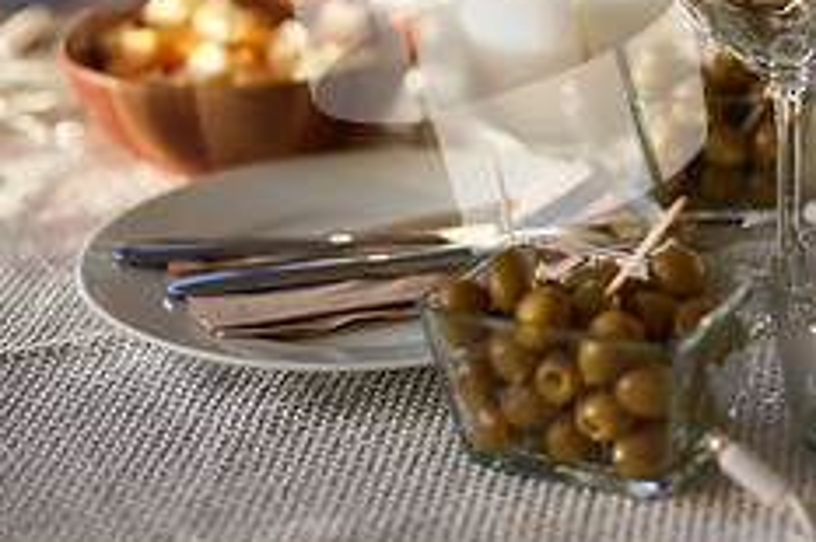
<question>In this picture, how far from the camera is the silver knife at (292,246)?
[A] 203.4 centimeters [B] 101.1 centimeters [C] 50.3 centimeters</question>
<answer>[B] 101.1 centimeters</answer>
<question>In this picture, how far from the camera is the wooden bowl at (222,106)?
[A] 112.9 centimeters [B] 245.0 centimeters [C] 52.1 centimeters [D] 24.0 centimeters</question>
<answer>[A] 112.9 centimeters</answer>
<question>In this picture, how far from the camera is the white plate at (278,215)?
[A] 205.9 centimeters [B] 392.3 centimeters [C] 108.1 centimeters [D] 56.7 centimeters</question>
<answer>[C] 108.1 centimeters</answer>
<question>In this picture, how far from the camera is the spot at (180,131)?
[A] 113.6 centimeters [B] 232.3 centimeters</question>
<answer>[A] 113.6 centimeters</answer>
<question>In this picture, how far from the camera is the spot at (758,417)?
[A] 149.0 centimeters [B] 397.0 centimeters [C] 91.3 centimeters [D] 243.2 centimeters</question>
<answer>[C] 91.3 centimeters</answer>
<question>In this picture, how far from the camera is the spot at (386,110)?
[A] 26.8 centimeters [B] 12.8 centimeters [C] 55.9 centimeters [D] 116.7 centimeters</question>
<answer>[D] 116.7 centimeters</answer>
